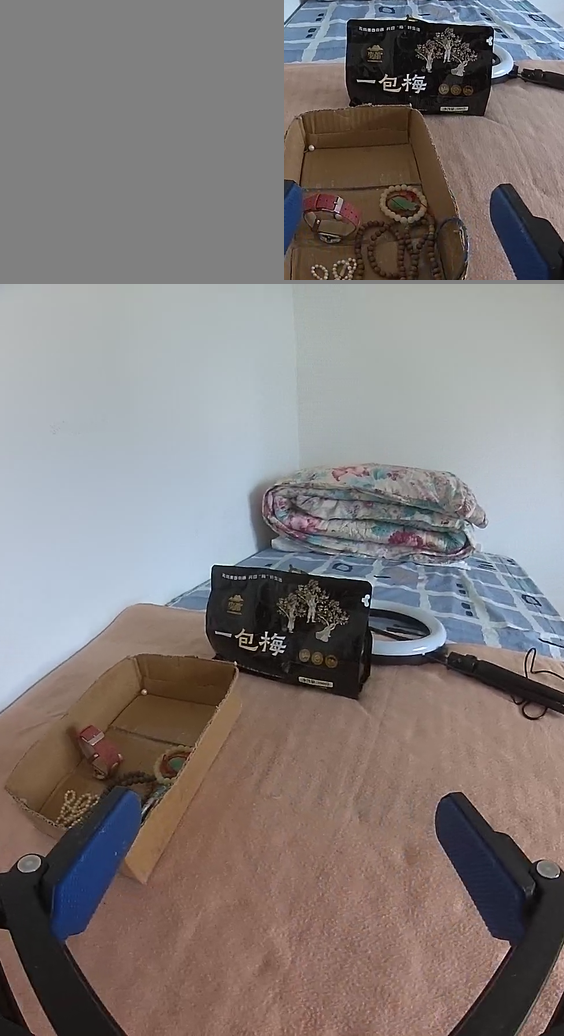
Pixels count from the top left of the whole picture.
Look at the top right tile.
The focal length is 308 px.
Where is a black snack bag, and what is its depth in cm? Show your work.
Pixel: (419, 66)
Opposite edges: (345, 59), (492, 72)
Size in the image = sqrt((492 - 345)^2 + (72 - 59)^2) = 148 px
Actual size: about 23.6 cm
Depth = focal length * actual size / size in the image = 308 * 23.6 / 148 = 49.1 cm
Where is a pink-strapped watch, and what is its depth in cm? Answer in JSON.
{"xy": [332, 215], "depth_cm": 28.2}
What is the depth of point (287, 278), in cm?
25.1
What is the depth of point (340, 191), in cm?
36.2
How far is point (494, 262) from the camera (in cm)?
28.2
